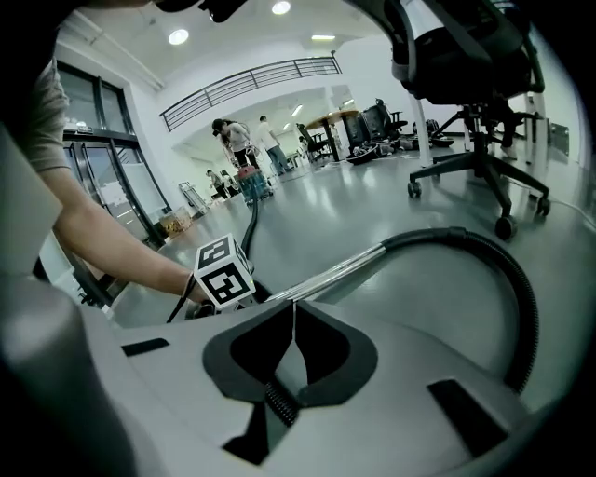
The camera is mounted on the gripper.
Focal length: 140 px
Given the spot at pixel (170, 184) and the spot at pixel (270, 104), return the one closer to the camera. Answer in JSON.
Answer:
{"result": "spot at pixel (170, 184)"}
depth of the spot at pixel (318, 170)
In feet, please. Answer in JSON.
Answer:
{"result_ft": 6.9}
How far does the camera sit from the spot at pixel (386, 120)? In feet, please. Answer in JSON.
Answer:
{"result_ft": 8.4}
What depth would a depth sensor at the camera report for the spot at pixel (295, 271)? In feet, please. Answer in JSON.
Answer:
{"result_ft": 1.4}
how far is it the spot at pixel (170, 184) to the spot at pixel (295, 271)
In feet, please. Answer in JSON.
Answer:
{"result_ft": 13.7}
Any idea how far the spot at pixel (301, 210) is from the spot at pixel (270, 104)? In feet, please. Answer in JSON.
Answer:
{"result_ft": 17.0}
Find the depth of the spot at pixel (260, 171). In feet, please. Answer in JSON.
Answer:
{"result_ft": 5.3}
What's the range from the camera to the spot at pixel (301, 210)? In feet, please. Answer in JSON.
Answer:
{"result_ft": 2.8}
